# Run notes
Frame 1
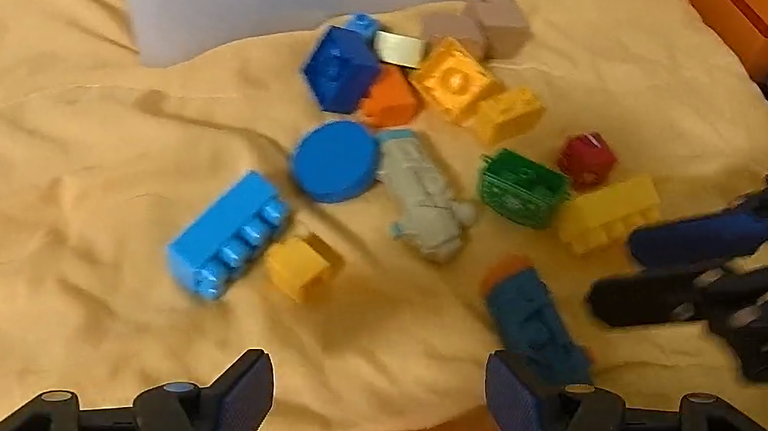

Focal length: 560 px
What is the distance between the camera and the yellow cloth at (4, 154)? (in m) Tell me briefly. 0.218 m or so.
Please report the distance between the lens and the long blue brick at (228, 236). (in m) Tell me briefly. About 0.193 m.
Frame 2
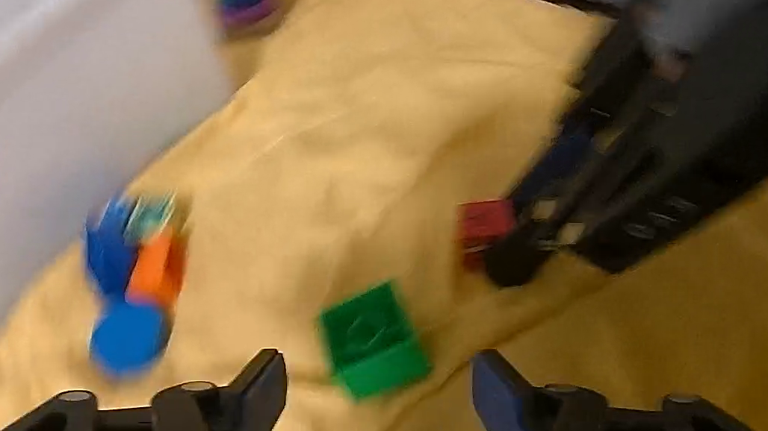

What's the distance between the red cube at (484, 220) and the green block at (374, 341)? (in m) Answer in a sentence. That's roughly 0.063 m.
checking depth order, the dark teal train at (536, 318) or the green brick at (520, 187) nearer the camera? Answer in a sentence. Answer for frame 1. The dark teal train is closer to the camera.
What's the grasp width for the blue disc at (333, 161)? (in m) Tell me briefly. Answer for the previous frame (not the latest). Maybe 0.038 m.
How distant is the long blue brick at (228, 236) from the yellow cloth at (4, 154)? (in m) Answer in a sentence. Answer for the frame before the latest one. My estimate is 0.132 m.
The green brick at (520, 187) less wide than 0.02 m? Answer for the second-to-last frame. nope
